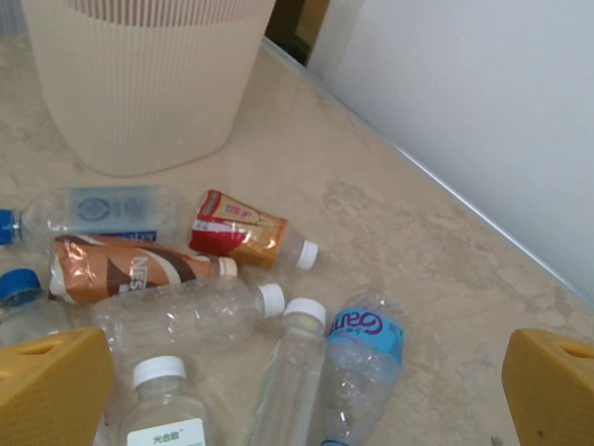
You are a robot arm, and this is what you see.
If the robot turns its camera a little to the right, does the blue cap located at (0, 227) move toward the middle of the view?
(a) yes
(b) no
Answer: b
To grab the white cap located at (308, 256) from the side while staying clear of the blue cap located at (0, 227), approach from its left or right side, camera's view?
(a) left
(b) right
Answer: b
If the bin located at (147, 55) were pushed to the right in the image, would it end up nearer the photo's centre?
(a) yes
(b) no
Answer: a
